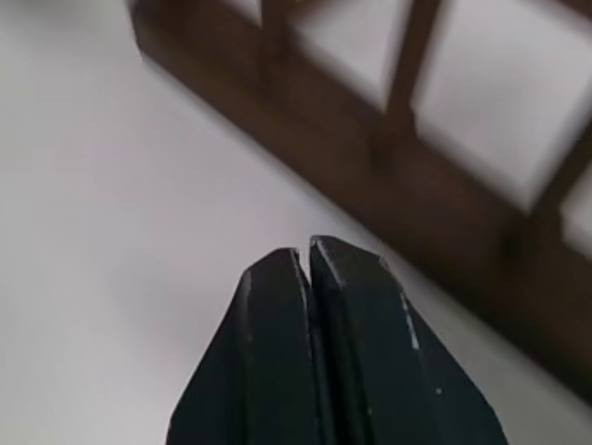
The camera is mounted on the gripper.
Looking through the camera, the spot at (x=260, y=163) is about 20cm away.
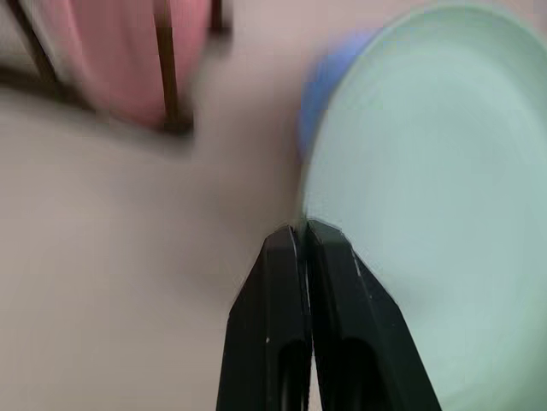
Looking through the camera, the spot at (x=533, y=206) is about 16cm away.
